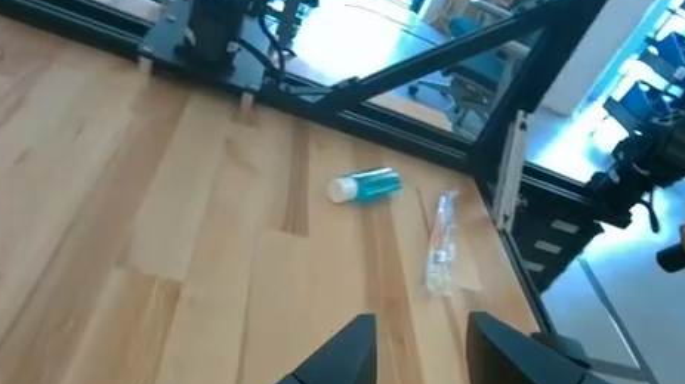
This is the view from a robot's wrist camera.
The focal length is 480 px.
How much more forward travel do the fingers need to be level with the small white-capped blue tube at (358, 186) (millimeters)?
372 mm in the pointing direction.
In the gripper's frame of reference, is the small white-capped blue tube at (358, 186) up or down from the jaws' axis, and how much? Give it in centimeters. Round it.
Shift 5 cm down.
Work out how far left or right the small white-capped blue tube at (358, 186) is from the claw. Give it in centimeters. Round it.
Should be 4 cm to the left.
